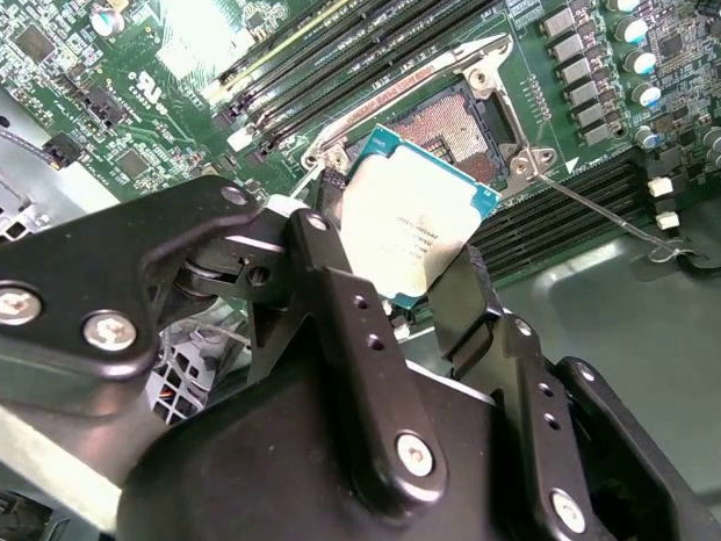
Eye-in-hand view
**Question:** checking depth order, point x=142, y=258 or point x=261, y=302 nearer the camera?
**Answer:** point x=142, y=258

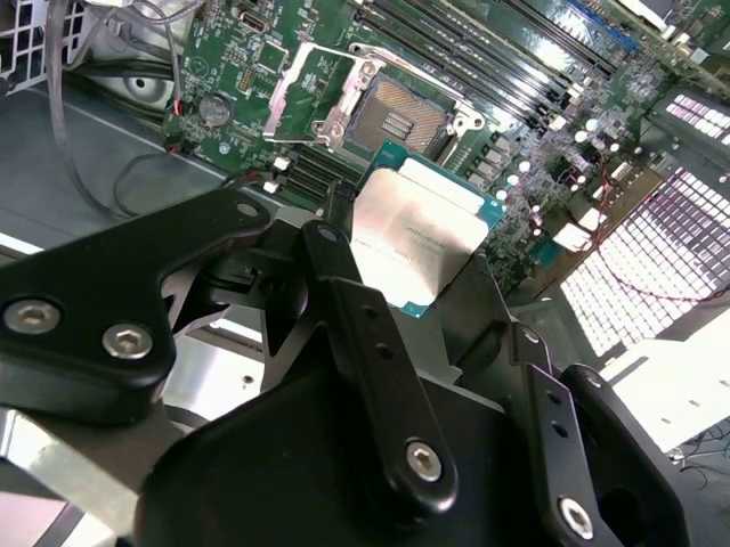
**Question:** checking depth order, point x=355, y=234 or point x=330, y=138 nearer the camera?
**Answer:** point x=355, y=234

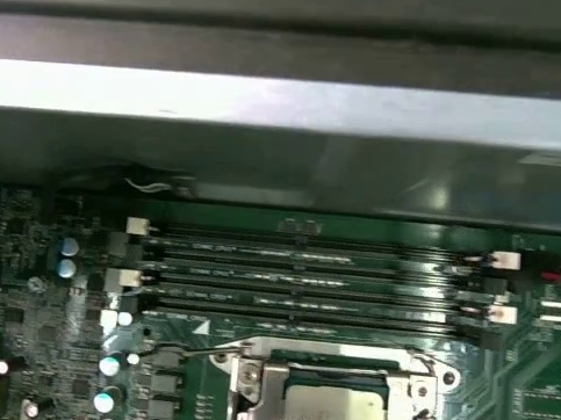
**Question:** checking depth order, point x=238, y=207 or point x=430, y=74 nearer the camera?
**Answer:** point x=430, y=74

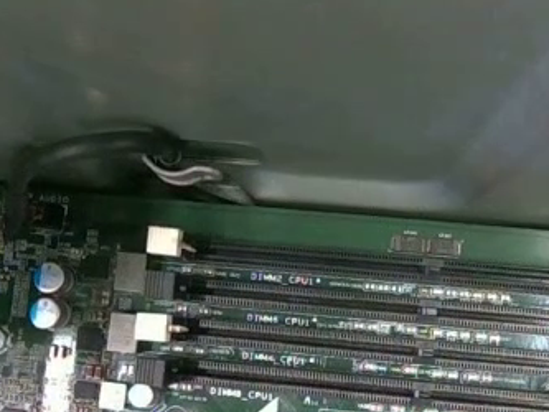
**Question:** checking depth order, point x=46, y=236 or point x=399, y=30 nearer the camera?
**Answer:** point x=399, y=30

